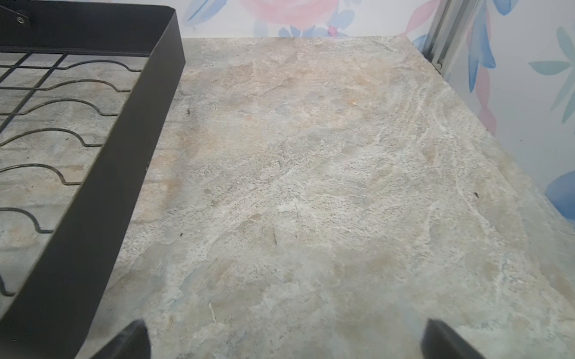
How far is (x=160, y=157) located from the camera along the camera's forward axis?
24.8cm

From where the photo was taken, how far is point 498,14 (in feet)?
1.15

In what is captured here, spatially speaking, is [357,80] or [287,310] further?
[357,80]

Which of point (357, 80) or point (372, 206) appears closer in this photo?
point (372, 206)

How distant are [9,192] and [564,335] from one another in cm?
38.5

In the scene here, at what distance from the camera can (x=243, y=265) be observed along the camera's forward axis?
194 mm

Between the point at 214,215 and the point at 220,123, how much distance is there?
101 millimetres

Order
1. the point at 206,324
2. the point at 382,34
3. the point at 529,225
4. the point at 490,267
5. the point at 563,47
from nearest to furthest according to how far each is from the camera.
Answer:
the point at 206,324 → the point at 490,267 → the point at 529,225 → the point at 563,47 → the point at 382,34

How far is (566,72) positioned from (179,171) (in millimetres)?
376

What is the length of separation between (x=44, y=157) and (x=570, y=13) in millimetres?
490

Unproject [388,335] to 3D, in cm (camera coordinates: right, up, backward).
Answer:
(5.9, -8.6, -17.2)

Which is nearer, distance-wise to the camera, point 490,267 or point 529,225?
point 490,267

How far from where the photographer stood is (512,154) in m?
0.34

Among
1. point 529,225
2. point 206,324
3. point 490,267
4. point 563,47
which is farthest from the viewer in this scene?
point 563,47

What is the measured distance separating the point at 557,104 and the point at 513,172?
0.10m

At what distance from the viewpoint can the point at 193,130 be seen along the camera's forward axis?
0.27m

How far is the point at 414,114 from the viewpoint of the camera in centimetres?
30.9

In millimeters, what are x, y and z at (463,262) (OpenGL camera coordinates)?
(124, -55, -204)

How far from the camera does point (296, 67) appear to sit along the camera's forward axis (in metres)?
0.36

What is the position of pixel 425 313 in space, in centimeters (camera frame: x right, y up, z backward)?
(8.6, -7.8, -18.1)

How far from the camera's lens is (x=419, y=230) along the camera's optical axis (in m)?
0.22

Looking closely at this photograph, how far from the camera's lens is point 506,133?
0.35 m

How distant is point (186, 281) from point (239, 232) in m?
0.04
